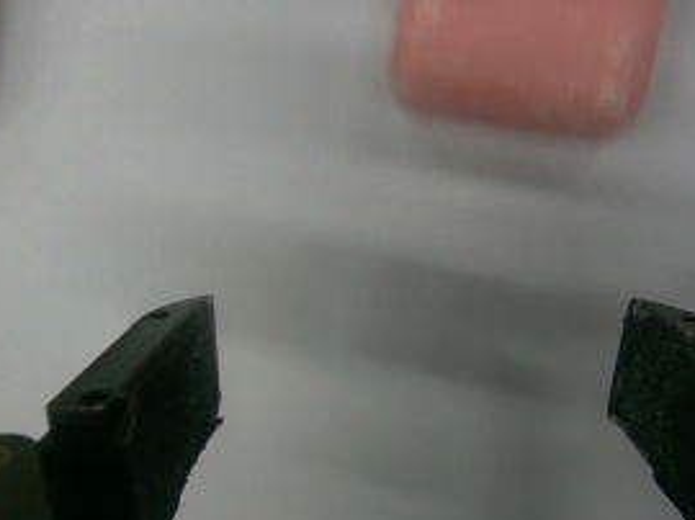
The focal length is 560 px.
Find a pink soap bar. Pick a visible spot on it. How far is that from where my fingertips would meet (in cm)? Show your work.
Where the fingertips would meet: at (403, 351), depth ≈ 11.2 cm
Pink soap bar: at (536, 65), depth ≈ 10.7 cm
Ahead = object depth − fingertip depth = 10.7 − 11.2 = -0.5 cm
Right of the fingertips ≈ 2.5 cm
Down from the fingertips ≈ -5.5 cm
Distance = √(ahead² + right² + down²) = √((-0.5)² + 2.5² + (-5.5)²) = 6.1 cm
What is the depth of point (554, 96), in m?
0.108
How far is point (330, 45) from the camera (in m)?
0.146
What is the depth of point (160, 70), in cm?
15.5
